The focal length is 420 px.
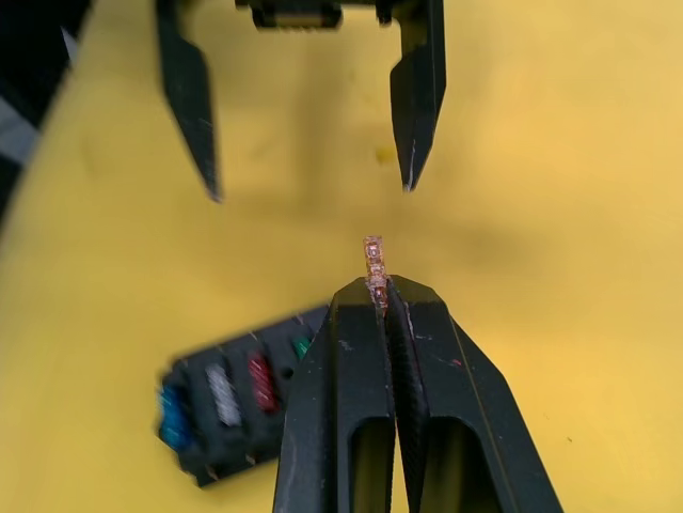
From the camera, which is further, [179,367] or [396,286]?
[179,367]

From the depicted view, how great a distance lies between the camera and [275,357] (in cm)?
14.7

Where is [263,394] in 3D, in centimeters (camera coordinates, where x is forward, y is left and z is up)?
(13.9, 2.6, -4.6)

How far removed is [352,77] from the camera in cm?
22.2

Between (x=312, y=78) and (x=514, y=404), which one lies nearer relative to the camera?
(x=514, y=404)

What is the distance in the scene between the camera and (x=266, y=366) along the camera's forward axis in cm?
14.5

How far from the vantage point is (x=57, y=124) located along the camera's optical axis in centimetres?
21.8

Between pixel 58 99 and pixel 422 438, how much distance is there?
10.27 inches

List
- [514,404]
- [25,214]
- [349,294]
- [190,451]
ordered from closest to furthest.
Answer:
[514,404] < [349,294] < [190,451] < [25,214]

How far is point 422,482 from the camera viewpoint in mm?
65

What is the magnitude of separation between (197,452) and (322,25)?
0.535ft

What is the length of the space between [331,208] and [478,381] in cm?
14.0

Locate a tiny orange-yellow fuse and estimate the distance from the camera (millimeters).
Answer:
(374,258), 105 millimeters

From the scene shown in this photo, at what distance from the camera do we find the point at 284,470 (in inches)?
2.18

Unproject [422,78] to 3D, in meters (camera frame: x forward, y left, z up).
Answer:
(0.142, -0.028, 0.061)

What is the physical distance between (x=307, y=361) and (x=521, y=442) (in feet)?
0.112

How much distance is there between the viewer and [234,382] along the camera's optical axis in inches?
5.64

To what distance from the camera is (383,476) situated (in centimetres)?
6.2
